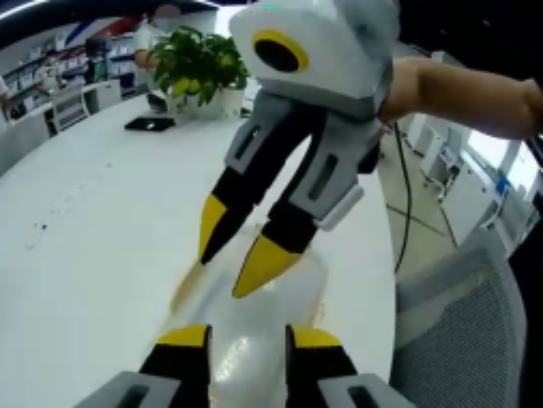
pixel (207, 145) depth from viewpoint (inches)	19.4
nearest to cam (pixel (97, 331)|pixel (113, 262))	pixel (97, 331)
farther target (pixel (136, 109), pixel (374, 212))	pixel (136, 109)
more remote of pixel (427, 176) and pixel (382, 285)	pixel (427, 176)
